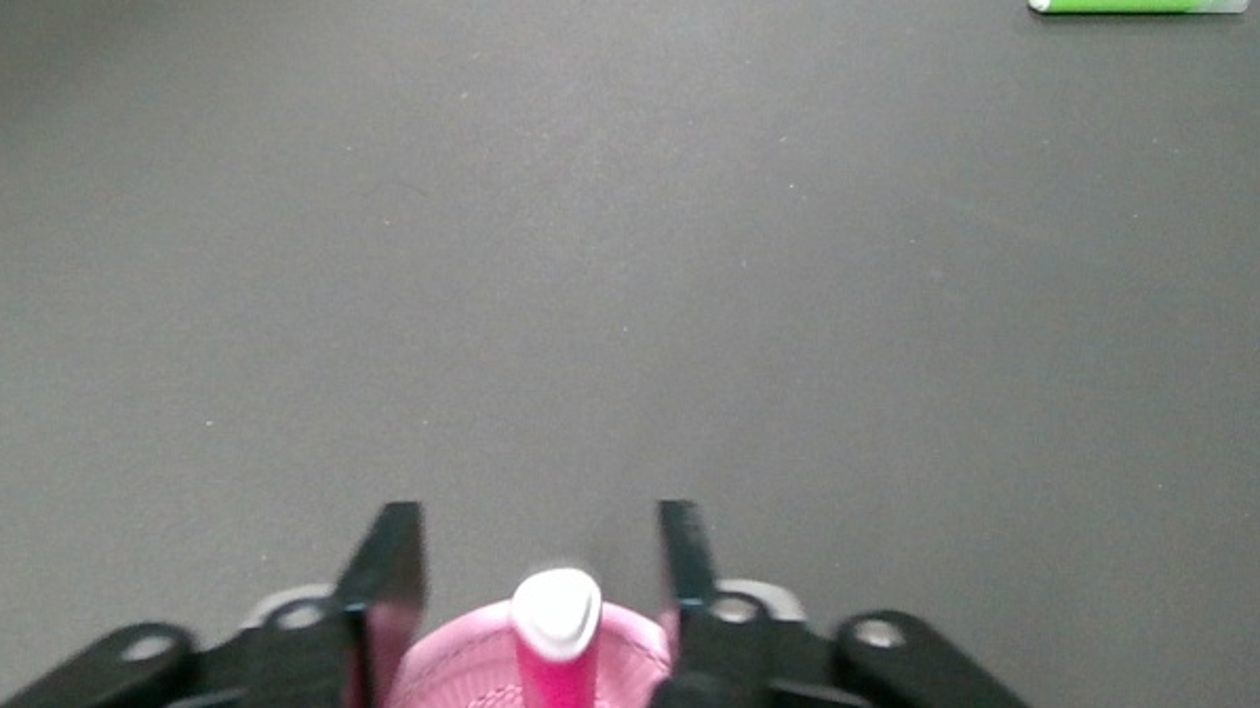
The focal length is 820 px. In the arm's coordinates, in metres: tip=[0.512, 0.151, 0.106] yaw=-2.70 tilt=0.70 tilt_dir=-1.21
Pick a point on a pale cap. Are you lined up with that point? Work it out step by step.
Pale cap: at (557, 607)
Going straight down, the gripper lands at: (541, 584)
Error right in the image ≈ 0.003 m
Error up in the image ≈ -0.005 m
Image right, in the arm's axes = (cos(yaw), sin(yaw)) = (cos(-2.70), sin(-2.70)) = (-0.904, -0.427)
Image up, in the arm's axes = (-sin(yaw), cos(yaw)) = (0.427, -0.904)
Move = error right × image right + error up × image up = 0.003 × (-0.904, -0.427) + (-0.005) × (0.427, -0.904) = (-0.005, 0.003) m
New position = tip + move = (0.512, 0.151) + (-0.005, 0.003) = (0.507, 0.154) m
Distance to move = √((-0.005)² + 0.003²) = 0.006 m
Lined up (within 0.02 m)? 0.006 < 0.02, so yes
